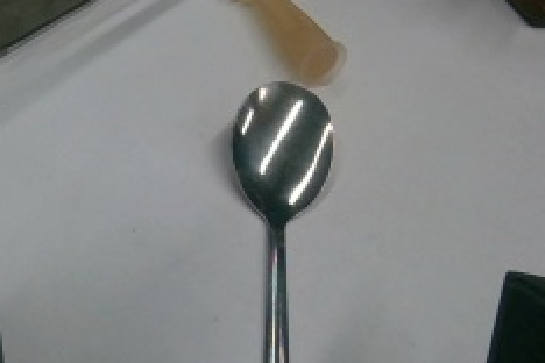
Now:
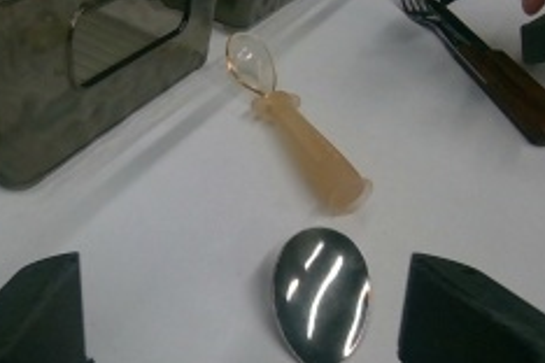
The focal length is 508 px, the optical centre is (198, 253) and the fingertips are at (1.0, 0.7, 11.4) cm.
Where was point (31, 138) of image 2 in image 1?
out of view
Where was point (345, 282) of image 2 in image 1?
[306, 121]
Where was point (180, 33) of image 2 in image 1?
out of view
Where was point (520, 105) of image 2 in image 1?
out of view
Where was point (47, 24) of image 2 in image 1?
out of view
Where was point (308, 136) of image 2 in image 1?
[282, 7]
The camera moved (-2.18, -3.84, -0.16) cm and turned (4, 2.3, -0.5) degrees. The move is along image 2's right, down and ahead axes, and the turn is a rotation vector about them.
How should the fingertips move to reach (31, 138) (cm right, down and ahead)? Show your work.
Same point in image 1: out of view, so can't triangulate
Depth by eye ≈ 19.4 cm
Right of the camera = (x - centre x) * depth / focal length = (31 - 198) * 19.4 / 508 = -6.4 cm
Down from the camera = (y - centre y) * depth / focal length = (138 - 253) * 19.4 / 508 = -4.4 cm
From the fingertips = (right, down, depth) - fingertips = (-6.4, -4.4, 19.4) - (1.0, 0.7, 11.4) = (-7.4, -5.1, 8.0) cm
Is that point where the fingertips would close? no
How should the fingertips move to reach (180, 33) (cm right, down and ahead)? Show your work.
Same point in image 1: out of view, so can't triangulate
Depth by eye ≈ 25.1 cm
Right of the camera = (x - centre x) * depth / focal length = (180 - 198) * 25.1 / 508 = -0.9 cm
Down from the camera = (y - centre y) * depth / focal length = (33 - 253) * 25.1 / 508 = -10.9 cm
From the fingertips = (right, down, depth) - fingertips = (-0.9, -10.9, 25.1) - (1.0, 0.7, 11.4) = (-1.9, -11.6, 13.7) cm
Is that point where the fingertips would close? no
